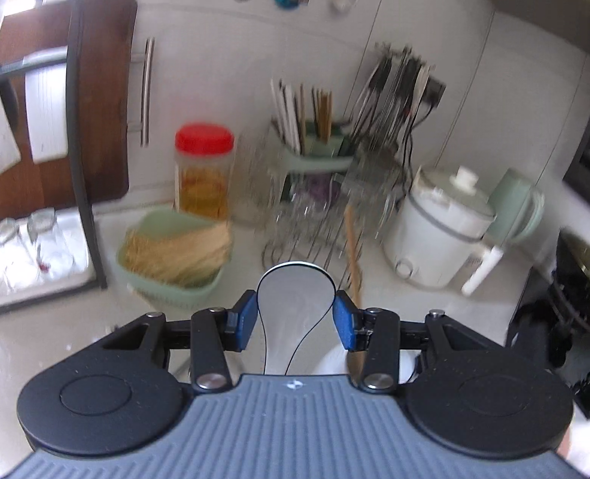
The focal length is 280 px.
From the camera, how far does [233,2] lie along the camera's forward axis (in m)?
0.314

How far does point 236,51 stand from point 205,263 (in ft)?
1.099

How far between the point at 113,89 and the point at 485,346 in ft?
1.395

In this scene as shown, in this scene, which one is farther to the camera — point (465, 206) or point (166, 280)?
point (465, 206)

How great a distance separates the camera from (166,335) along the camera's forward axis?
0.087m

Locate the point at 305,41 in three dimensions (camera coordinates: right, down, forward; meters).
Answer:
(0.019, -0.361, 0.429)

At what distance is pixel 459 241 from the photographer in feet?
1.382

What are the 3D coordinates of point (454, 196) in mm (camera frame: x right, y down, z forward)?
(257, -67, 403)

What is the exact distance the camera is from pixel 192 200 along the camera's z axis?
41.5cm

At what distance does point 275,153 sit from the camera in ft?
1.501

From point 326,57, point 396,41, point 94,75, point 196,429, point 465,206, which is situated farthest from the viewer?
point 396,41

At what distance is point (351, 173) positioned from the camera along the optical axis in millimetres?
534

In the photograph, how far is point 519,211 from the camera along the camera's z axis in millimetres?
590

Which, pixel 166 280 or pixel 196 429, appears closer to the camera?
pixel 196 429

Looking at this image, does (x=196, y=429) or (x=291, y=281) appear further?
(x=291, y=281)

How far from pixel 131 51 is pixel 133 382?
0.410m

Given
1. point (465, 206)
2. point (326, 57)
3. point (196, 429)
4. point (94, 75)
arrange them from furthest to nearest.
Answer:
point (326, 57)
point (465, 206)
point (94, 75)
point (196, 429)

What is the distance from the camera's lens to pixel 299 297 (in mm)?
157

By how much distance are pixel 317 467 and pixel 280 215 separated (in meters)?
0.373

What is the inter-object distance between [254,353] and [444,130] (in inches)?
39.89

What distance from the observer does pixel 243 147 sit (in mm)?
433

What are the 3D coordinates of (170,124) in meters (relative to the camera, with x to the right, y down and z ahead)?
(-0.201, -0.185, 0.403)

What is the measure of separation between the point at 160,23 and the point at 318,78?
323 mm
